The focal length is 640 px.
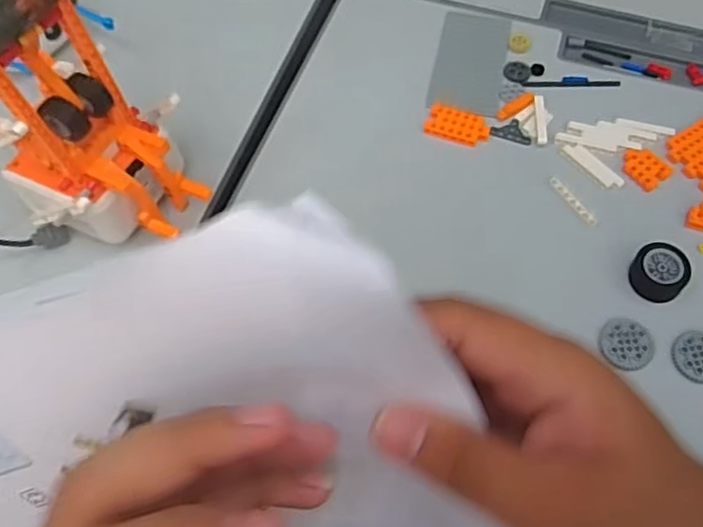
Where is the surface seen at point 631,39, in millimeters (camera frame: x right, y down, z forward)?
(283, -225, 611)

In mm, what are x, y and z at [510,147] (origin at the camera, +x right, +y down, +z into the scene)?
(140, -100, 539)

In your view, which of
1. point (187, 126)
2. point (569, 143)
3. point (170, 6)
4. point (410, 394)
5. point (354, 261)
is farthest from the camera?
point (170, 6)

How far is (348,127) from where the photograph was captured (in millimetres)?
572

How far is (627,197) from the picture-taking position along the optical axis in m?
0.506

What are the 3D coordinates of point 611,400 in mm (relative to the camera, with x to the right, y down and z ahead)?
(82, 43, 189)

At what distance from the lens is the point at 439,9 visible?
63.9 centimetres

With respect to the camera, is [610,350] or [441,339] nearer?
[441,339]

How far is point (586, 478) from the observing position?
180 mm

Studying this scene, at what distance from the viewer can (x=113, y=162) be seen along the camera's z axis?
1.597 ft

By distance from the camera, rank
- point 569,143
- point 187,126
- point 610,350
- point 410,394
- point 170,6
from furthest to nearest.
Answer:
point 170,6
point 187,126
point 569,143
point 610,350
point 410,394

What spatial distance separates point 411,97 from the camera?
0.579 m

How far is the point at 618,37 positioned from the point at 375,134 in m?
0.275

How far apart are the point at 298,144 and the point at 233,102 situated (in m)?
0.080

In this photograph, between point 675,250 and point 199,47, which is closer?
point 675,250

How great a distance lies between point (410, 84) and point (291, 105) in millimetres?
108

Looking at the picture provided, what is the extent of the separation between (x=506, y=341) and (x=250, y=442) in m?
0.079

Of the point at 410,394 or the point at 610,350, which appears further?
the point at 610,350

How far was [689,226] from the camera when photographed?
1.597 feet

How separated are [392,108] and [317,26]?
127 millimetres

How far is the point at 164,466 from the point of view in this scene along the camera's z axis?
0.162 m

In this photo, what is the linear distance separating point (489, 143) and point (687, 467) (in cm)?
38.3

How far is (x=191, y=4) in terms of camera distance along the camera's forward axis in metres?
0.656
